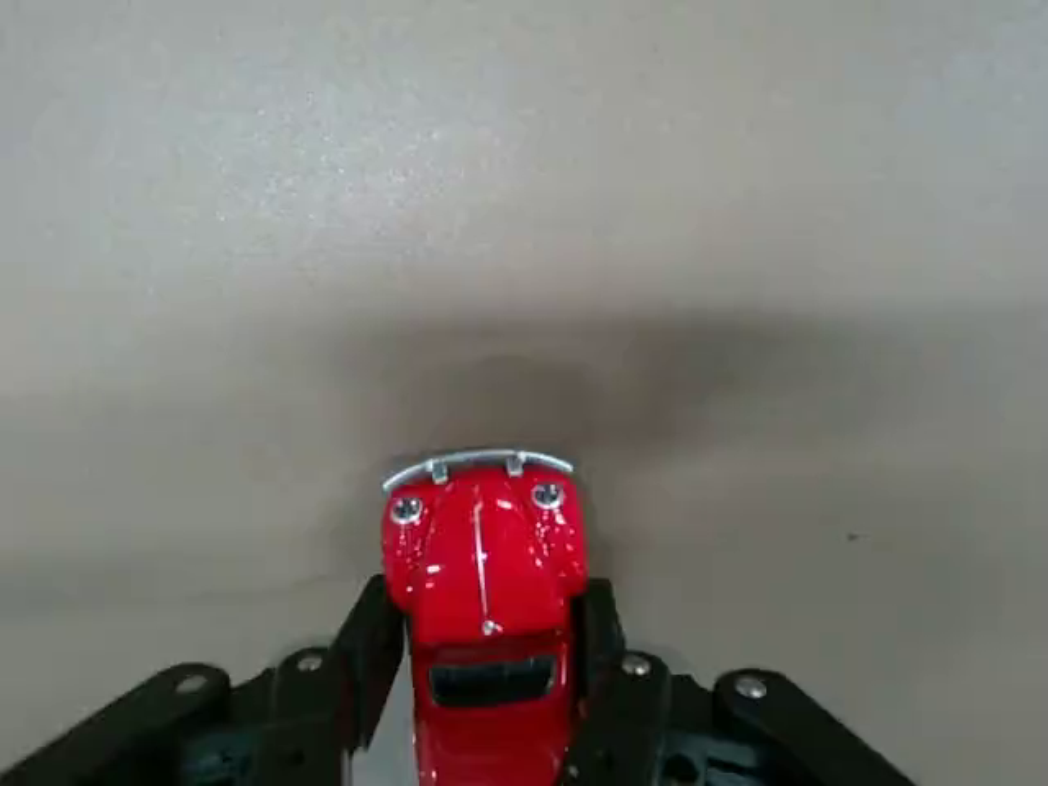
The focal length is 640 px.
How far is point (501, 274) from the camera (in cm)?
14.7
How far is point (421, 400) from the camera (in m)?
0.15
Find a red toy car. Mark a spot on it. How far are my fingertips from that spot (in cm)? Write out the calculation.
Where the fingertips would meet: pixel (493, 608), depth ≈ 15.6 cm
Red toy car: pixel (482, 524), depth ≈ 13.4 cm
Forward = object depth - fingertip depth = 13.4 - 15.6 = -2.2 cm
Right of the fingertips ≈ -0.1 cm
Down from the fingertips ≈ -2.5 cm
Total distance = √(forward² + right² + down²) = √((-2.2)² + (-0.1)² + (-2.5)²) = 3.3 cm
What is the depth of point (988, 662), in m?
0.17
